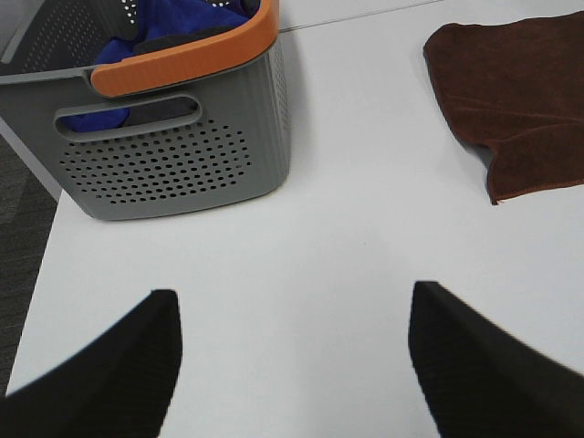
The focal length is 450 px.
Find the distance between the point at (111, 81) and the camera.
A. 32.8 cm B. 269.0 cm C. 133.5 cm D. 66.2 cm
A

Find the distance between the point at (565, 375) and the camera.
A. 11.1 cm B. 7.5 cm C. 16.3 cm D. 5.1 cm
B

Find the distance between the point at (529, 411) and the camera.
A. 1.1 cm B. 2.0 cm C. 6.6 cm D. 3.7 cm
C

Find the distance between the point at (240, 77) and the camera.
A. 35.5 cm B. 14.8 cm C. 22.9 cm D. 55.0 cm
A

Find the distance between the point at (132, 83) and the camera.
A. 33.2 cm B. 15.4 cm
A

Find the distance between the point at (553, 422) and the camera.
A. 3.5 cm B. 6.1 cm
B

